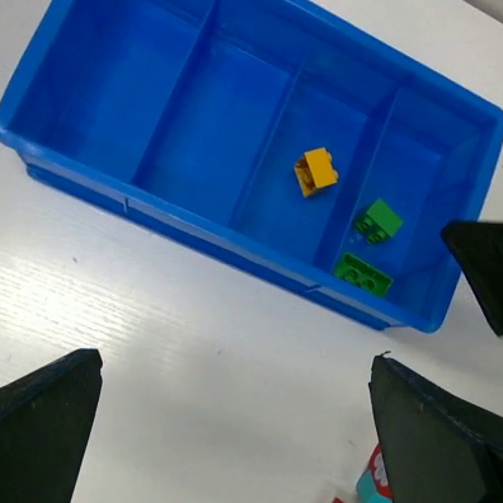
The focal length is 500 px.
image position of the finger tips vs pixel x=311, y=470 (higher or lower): Higher.
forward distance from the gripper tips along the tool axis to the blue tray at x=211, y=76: 0.35 meters.
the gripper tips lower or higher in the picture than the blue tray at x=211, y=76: Lower.
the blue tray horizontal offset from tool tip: Left: 0.03 meters.
